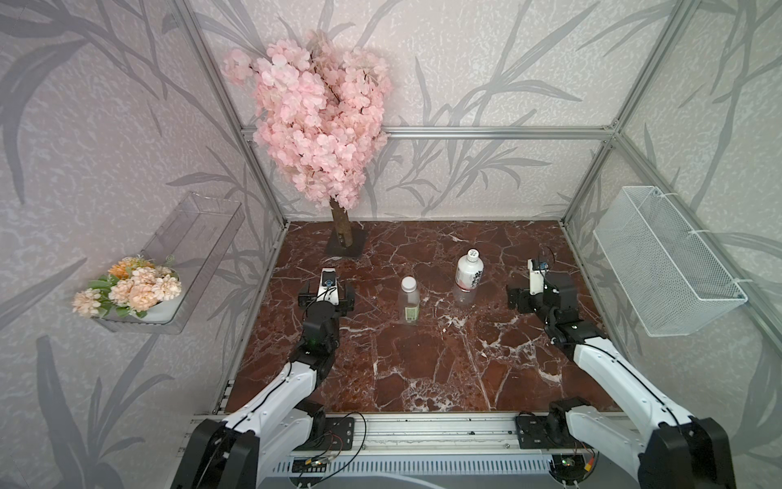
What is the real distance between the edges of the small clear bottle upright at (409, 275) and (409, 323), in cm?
17.7
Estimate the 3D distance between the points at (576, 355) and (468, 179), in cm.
73.1
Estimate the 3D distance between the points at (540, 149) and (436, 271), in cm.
55.6
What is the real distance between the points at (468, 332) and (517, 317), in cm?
17.1
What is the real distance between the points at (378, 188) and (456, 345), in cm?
63.7
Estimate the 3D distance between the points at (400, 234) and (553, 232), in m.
0.615
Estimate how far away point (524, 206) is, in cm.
123.5
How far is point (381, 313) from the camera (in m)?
0.968
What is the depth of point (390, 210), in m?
1.247
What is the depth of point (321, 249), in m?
1.142
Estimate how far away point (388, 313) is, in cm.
96.8
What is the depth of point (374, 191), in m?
1.176
